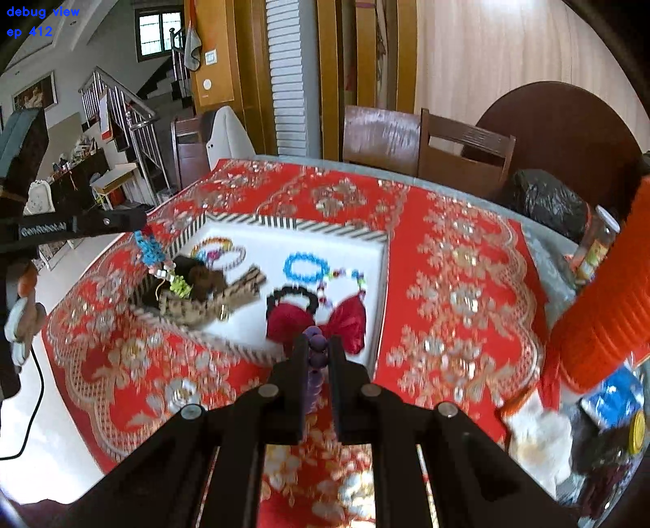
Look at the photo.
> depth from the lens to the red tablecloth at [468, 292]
31.3 cm
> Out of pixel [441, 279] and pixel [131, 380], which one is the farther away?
pixel [441, 279]
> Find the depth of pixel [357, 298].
27.2 cm
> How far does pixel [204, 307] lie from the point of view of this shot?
28.3 cm
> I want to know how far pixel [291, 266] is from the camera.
35.9 cm
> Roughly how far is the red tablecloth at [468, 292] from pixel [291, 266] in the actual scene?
26.4 cm
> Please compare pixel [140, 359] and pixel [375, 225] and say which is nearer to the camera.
pixel [140, 359]
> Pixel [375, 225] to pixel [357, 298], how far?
20.8 cm
